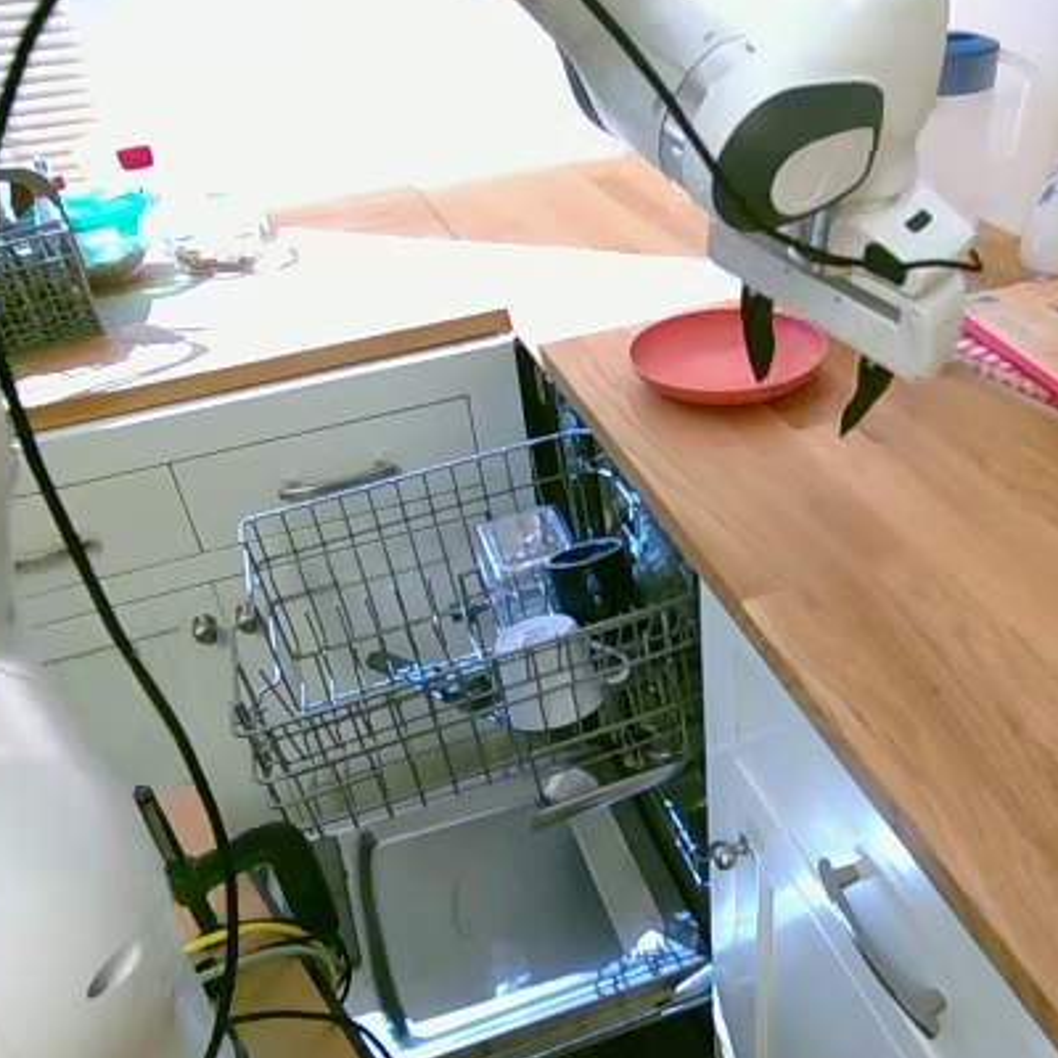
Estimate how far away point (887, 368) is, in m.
0.702
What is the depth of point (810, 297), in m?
0.704
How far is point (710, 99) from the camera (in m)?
0.519
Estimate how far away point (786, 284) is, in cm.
71.4
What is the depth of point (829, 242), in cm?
63.1
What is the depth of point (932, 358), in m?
0.654
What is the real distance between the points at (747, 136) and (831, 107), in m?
0.047
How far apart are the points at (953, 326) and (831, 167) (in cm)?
16.0
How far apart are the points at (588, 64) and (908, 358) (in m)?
0.271
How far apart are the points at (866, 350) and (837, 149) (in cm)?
18.5
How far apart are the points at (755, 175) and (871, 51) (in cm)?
9.0
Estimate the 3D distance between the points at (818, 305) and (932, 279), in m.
0.105
